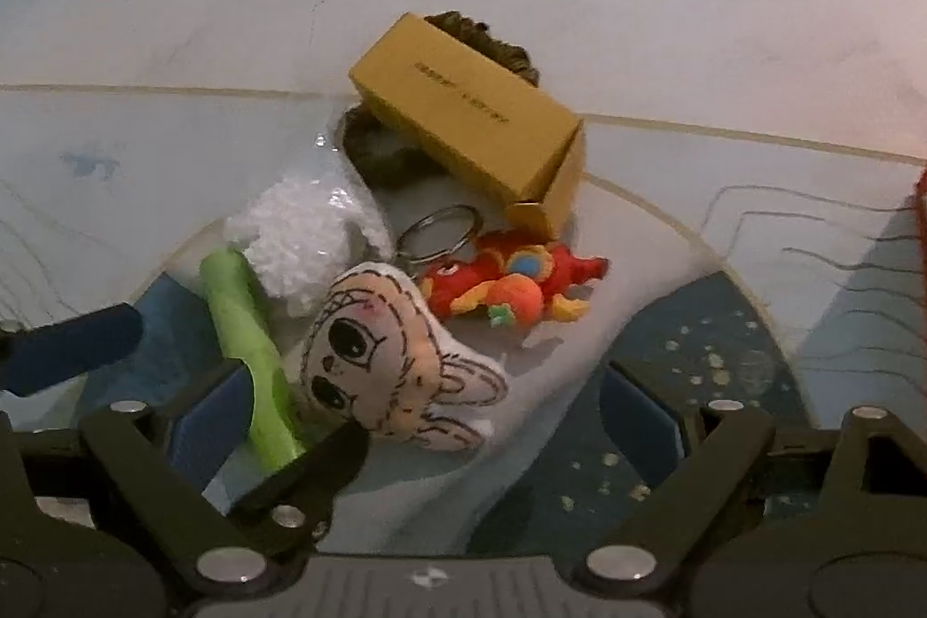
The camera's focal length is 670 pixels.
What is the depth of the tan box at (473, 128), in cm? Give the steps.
True size ≈ 3.3 cm
Edges: (444, 165), (516, 75)
Size in pixels = sqrt((516 - 444)^2 + (165 - 75)^2) = 115 px
Depth = focal length * true size / size in pixels = 670 * 3.3 / 115 = 19.2 cm
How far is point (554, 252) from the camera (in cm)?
18.9
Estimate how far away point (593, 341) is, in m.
0.19
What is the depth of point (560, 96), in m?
0.23
